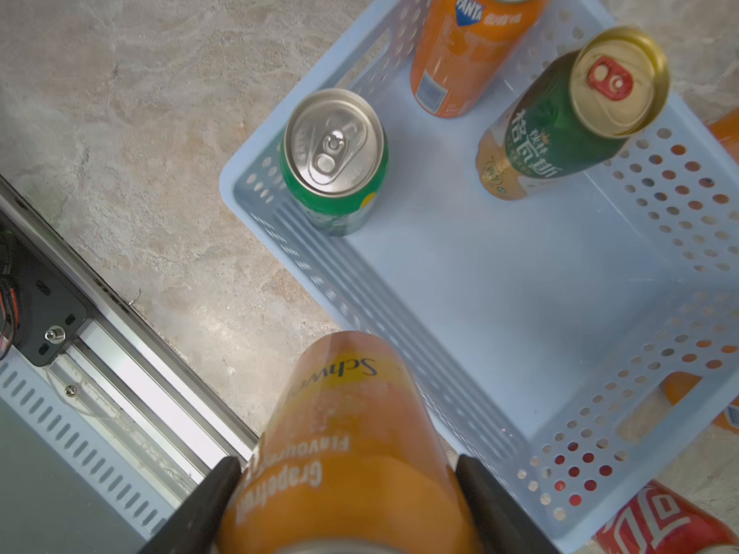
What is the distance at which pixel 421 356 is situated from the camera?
29.1cm

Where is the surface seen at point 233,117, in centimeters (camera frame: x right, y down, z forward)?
(-12.5, -13.5, 28.3)

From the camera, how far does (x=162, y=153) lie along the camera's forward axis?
0.909 feet

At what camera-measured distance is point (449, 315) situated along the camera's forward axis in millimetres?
294

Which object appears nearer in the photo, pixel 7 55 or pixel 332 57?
pixel 332 57

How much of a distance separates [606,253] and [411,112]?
0.214 m

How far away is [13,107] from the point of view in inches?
10.53

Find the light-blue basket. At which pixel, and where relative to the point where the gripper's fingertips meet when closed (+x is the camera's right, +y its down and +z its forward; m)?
(516, 268), offset (0.140, -0.061, 0.204)

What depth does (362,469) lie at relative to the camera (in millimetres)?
59

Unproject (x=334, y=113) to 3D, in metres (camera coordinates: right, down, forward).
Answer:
(-0.020, -0.083, 0.173)

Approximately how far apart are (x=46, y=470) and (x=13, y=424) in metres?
0.051

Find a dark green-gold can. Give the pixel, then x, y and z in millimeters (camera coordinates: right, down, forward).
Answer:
(573, 115), at (111, -82, 184)

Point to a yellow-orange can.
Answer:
(348,406)

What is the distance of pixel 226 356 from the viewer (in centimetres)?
28.0

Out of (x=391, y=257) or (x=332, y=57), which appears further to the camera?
(x=391, y=257)

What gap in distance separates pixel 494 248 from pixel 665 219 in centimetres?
13.2

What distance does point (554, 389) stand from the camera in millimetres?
297

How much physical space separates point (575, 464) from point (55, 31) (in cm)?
56.0

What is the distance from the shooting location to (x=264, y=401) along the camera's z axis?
282 millimetres

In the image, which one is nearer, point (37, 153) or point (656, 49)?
point (656, 49)
